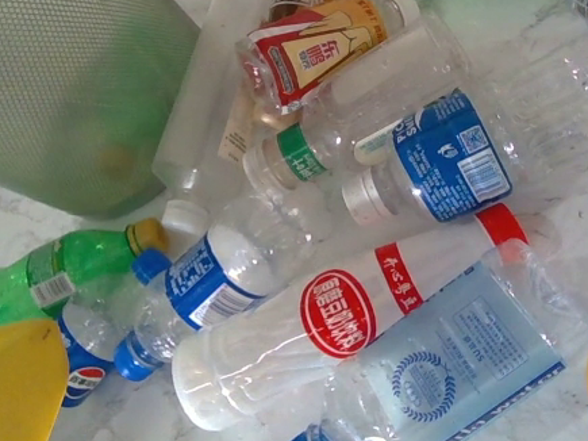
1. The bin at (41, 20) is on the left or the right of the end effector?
Should be left.
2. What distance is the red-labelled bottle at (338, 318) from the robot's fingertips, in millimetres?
187 millimetres from the fingertips.
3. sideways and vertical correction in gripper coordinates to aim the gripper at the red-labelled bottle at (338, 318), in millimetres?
It's 5 millimetres to the right and 122 millimetres down in the gripper's frame.
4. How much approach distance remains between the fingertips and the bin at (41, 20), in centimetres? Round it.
I'd say 25 centimetres.
